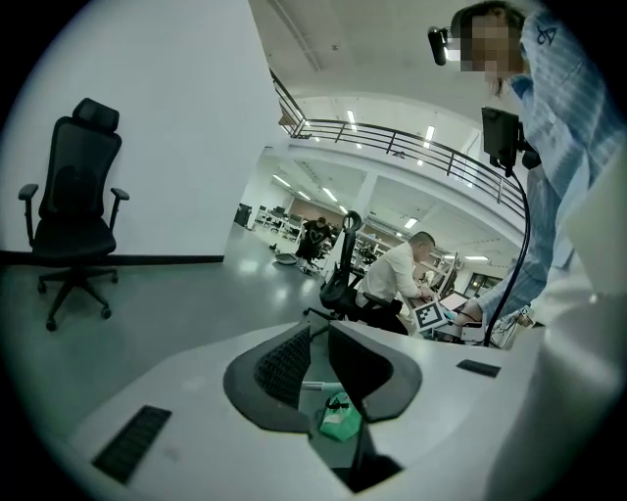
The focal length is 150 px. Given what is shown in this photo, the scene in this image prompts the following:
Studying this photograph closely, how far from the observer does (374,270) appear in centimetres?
99.4

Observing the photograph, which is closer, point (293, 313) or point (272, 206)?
point (293, 313)

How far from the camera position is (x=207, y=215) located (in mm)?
1242

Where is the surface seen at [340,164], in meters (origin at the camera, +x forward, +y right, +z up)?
(2.522, 0.478, 1.599)

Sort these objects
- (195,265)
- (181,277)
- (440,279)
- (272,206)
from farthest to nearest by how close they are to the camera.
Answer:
(272,206) → (440,279) → (195,265) → (181,277)

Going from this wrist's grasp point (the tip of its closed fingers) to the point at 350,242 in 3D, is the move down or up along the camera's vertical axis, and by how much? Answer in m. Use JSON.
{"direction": "up", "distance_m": 0.103}

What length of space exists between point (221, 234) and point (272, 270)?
0.868 meters

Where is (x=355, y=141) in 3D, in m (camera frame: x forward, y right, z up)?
(2.441, 0.782, 2.119)

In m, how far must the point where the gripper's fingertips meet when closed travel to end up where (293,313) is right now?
1.369

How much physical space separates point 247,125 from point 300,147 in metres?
2.081

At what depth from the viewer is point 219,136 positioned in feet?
3.099

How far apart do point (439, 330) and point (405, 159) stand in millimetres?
2820

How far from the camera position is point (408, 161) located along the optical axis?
204.4 centimetres

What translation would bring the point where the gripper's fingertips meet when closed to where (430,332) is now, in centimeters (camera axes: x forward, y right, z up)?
(12.4, 23.0, -11.6)

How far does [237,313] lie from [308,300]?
811 mm

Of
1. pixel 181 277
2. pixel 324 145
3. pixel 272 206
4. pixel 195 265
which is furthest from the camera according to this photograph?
pixel 272 206

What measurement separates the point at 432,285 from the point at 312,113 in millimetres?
4725

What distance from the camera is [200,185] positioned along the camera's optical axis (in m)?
1.048

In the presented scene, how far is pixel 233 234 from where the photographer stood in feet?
9.105

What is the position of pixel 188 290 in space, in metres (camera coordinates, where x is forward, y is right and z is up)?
(0.987, -1.052, -0.336)

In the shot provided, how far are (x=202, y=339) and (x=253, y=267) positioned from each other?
1253 millimetres

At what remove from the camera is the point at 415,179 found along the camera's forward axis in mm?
2051

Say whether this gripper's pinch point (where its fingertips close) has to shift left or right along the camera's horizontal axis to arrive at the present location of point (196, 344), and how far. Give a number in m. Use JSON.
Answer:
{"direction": "left", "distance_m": 0.696}

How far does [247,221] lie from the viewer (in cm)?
373.0

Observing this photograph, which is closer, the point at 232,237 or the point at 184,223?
the point at 184,223

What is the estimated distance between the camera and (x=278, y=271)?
2.106 meters
